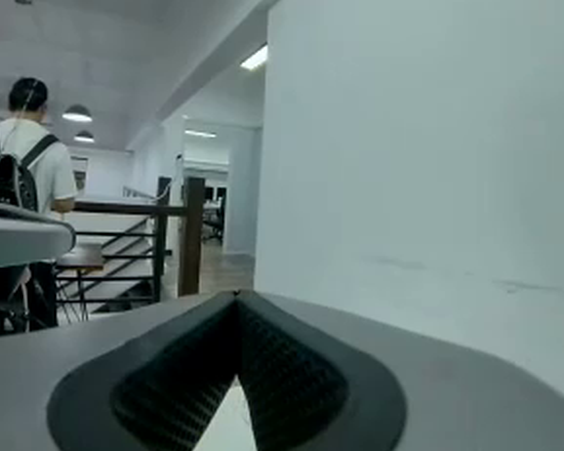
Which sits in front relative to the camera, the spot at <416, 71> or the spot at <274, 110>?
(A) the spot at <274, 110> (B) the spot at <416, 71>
B

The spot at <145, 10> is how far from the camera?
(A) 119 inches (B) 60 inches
A

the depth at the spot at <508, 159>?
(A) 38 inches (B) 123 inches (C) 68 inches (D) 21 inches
D

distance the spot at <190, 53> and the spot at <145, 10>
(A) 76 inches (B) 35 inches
A

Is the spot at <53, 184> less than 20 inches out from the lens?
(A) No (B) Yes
A

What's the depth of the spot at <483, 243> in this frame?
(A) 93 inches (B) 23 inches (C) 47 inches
B

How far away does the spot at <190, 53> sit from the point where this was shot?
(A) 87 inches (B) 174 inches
A

